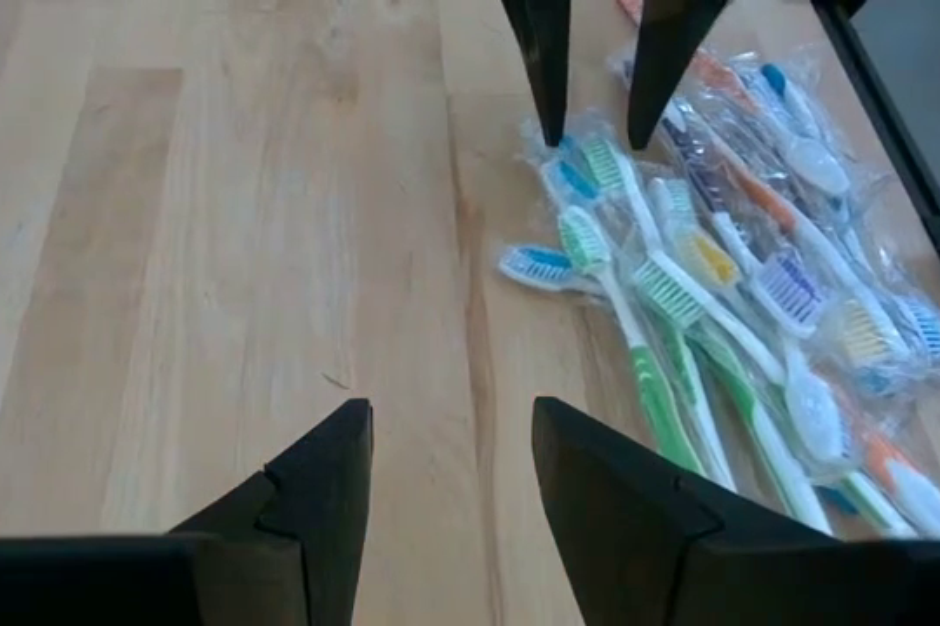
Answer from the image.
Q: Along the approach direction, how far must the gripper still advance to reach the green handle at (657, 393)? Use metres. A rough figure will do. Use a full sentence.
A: Measured along the approach axis, the fingertips are short of the green handle at (657, 393) by 0.10 metres.
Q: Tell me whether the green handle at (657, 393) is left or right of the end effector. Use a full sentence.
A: For alignment with the green handle at (657, 393), the direction of travel is right.
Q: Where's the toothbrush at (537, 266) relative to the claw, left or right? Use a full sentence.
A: Relative to the end effector, the toothbrush at (537, 266) falls on the right.
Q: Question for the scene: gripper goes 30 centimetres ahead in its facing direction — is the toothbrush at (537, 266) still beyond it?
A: No.
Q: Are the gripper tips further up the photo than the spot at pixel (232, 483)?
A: Yes.
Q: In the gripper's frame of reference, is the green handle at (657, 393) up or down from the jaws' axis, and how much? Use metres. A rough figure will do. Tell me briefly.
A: Shift 0.05 metres down.
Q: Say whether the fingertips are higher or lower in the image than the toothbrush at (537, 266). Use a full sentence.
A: In the image, the fingertips appear lower than the toothbrush at (537, 266).
